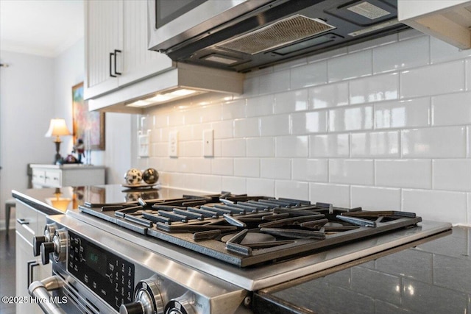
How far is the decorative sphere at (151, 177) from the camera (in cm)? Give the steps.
Endpoints: (141, 176), (159, 176)
Actual span ≈ 9.8 cm
Span in the image = 159 - 141 = 18 px
Focal length ≈ 370 px
Distance = focal length × actual span / span in the image = 370 × 9.8 / 18 = 201.4 cm
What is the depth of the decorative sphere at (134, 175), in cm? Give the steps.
Endpoints: (124, 176), (141, 176)
Actual span ≈ 9.9 cm
Span in the image = 141 - 124 = 17 px
Distance = focal length × actual span / span in the image = 370 × 9.9 / 17 = 215.5 cm
